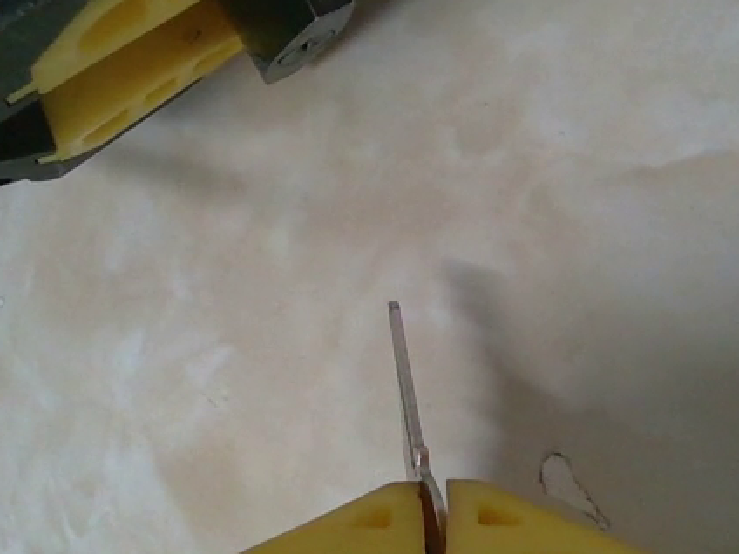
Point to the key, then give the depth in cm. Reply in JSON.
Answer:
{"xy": [408, 385], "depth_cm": 11.0}

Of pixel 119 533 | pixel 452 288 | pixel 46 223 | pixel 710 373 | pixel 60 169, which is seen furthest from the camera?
pixel 46 223

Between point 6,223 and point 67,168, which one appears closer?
point 67,168

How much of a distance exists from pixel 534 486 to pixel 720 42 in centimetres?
6.6

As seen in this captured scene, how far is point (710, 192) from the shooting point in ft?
0.281

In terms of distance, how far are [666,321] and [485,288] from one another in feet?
0.092

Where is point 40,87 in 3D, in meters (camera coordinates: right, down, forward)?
(-0.040, -0.023, 0.085)

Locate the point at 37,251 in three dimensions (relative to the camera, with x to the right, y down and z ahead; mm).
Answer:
(-93, -7, 199)

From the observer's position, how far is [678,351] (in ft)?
0.283

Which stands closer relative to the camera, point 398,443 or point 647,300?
point 647,300

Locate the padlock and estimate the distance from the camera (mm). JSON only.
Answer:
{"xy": [291, 11], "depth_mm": 105}

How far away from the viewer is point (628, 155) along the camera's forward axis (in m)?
0.093

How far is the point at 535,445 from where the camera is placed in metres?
0.098

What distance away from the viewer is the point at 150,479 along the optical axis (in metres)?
0.154

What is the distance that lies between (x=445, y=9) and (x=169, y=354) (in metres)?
0.093

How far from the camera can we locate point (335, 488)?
4.76 inches

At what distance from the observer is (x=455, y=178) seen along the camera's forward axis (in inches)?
4.39

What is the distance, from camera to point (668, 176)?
89mm
